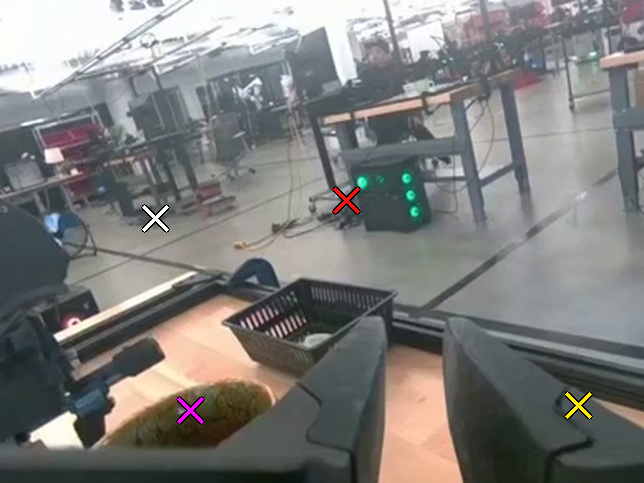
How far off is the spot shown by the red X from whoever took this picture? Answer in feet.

approx. 14.6 feet

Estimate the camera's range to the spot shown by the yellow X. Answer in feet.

approx. 0.2 feet

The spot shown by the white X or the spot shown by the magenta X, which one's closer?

the spot shown by the magenta X

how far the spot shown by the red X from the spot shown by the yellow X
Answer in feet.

approx. 14.5 feet

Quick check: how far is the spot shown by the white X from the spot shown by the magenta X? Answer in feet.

approx. 16.6 feet

